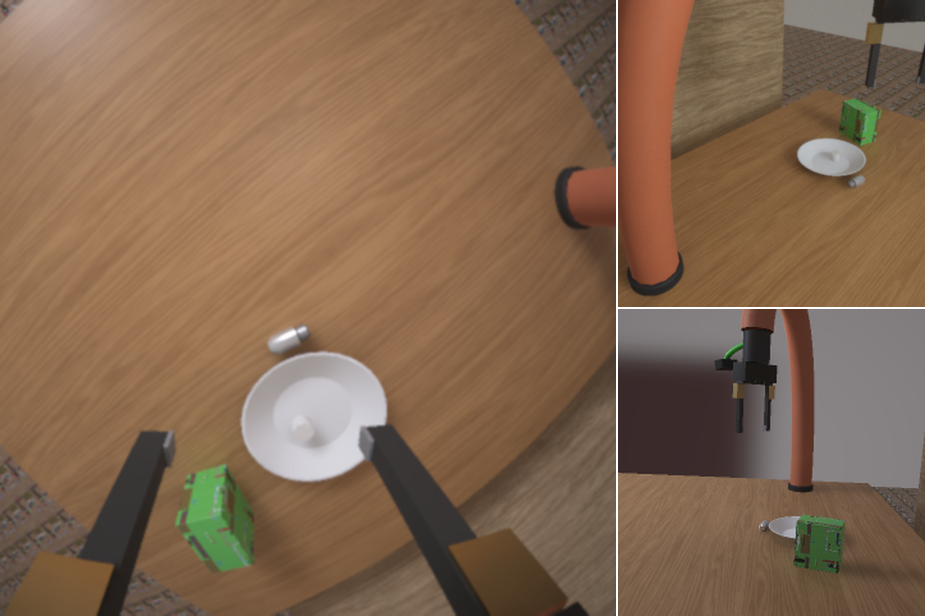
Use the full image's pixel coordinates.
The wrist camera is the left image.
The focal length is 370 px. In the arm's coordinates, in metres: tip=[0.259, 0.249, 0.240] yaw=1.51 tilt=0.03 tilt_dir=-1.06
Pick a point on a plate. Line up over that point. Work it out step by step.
Plate: at (327, 406)
Where the gripper would land: (258, 317)
Gap right in the picture ≈ 0.083 m
Gap up in the picture ≈ -0.108 m
Picture right, in the arm's axes = (cos(yaw), sin(yaw)) = (cos(1.51), sin(1.51)) = (0.061, 0.998)
Picture up, in the arm's axes = (-sin(yaw), cos(yaw)) = (-0.998, 0.061)
Move = gap right · picture right + gap up · picture up = 0.083 · (0.061, 0.998) + (-0.108) · (-0.998, 0.061) = (0.113, 0.076) m
Goal = tip + move = (0.259, 0.249) + (0.113, 0.076) = (0.372, 0.325) m
Length of the move = √(0.113² + 0.076²) = 0.136 m
Lined up before moving (within 0.02 m)? 0.136 ≥ 0.02, so no
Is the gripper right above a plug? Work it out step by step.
Plug: at (288, 339)
Where the gripper would land: (258, 317)
Gap right in the picture ≈ 0.031 m
Gap up in the picture ≈ -0.019 m
Picture right, in the arm's axes = (cos(yaw), sin(yaw)) = (cos(1.51), sin(1.51)) = (0.061, 0.998)
Picture up, in the arm's axes = (-sin(yaw), cos(yaw)) = (-0.998, 0.061)
Move = gap right · picture right + gap up · picture up = 0.031 · (0.061, 0.998) + (-0.019) · (-0.998, 0.061) = (0.021, 0.030) m
Goal = tip + move = (0.259, 0.249) + (0.021, 0.030) = (0.280, 0.279) m
Length of the move = √(0.021² + 0.030²) = 0.037 m
Lined up (within 0.02 m)? 0.037 ≥ 0.02, so no
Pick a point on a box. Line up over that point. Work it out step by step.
Box: at (217, 520)
Where the gripper would land: (258, 317)
Gap right in the picture ≈ -0.045 m
Gap up in the picture ≈ -0.199 m
Picture right, in the arm's axes = (cos(yaw), sin(yaw)) = (cos(1.51), sin(1.51)) = (0.061, 0.998)
Picture up, in the arm's axes = (-sin(yaw), cos(yaw)) = (-0.998, 0.061)
Move = gap right · picture right + gap up · picture up = -0.045 · (0.061, 0.998) + (-0.199) · (-0.998, 0.061) = (0.196, -0.057) m
Goal = tip + move = (0.259, 0.249) + (0.196, -0.057) = (0.455, 0.192) m
Length of the move = √(0.196² + (-0.057)²) = 0.204 m
Lined up before moving (within 0.02 m)? 0.204 ≥ 0.02, so no
